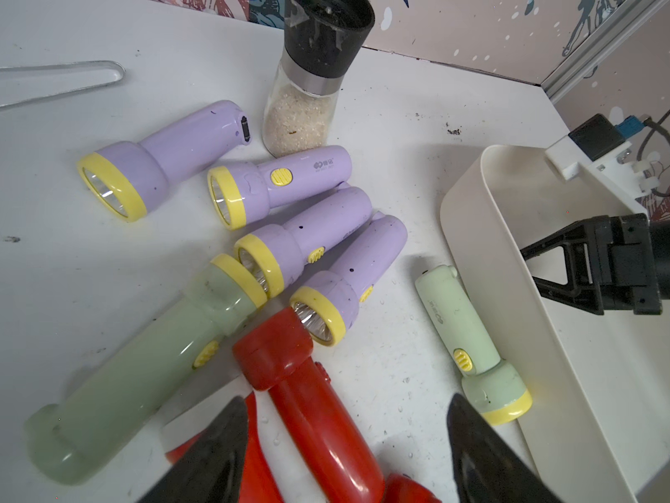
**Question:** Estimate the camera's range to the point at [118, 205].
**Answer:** roughly 0.209 metres

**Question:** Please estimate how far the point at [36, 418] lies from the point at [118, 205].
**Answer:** roughly 0.127 metres

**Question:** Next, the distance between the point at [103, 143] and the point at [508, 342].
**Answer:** roughly 0.366 metres

